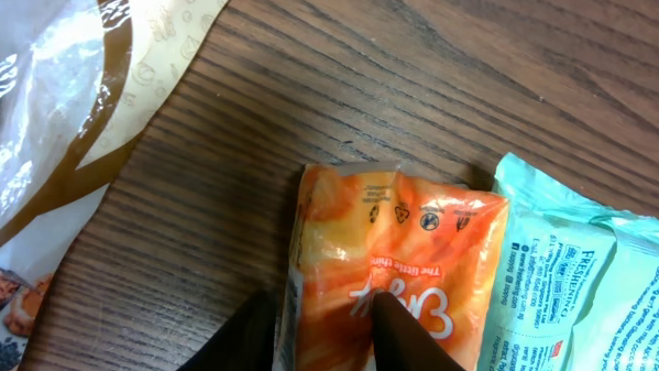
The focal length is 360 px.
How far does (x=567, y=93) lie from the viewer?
0.380 feet

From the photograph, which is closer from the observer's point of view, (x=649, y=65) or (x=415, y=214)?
(x=415, y=214)

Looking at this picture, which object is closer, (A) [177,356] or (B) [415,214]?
(B) [415,214]

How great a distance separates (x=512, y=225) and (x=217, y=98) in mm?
89

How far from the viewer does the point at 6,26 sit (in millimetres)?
74

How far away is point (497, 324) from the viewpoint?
0.318 feet

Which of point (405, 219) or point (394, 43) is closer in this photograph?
point (405, 219)

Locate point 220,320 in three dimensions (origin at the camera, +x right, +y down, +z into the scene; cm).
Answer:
(-3.3, 4.1, 10.8)

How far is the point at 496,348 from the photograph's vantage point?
0.318 ft

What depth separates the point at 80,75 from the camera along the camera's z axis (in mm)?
83

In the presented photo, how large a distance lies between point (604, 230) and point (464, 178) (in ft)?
0.13

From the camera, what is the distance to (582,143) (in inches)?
4.66

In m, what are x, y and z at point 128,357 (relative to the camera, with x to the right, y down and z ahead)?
(-0.060, 0.051, 0.106)

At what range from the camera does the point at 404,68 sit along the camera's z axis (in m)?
0.11

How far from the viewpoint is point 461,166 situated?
0.11m

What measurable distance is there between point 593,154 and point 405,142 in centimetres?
6.6

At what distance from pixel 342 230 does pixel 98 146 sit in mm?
67

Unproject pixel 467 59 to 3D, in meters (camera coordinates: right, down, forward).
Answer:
(0.043, -0.039, 0.111)

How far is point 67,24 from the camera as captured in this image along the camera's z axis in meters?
0.08

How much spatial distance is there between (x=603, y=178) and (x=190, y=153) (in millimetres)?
134

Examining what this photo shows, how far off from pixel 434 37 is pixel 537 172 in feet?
0.16
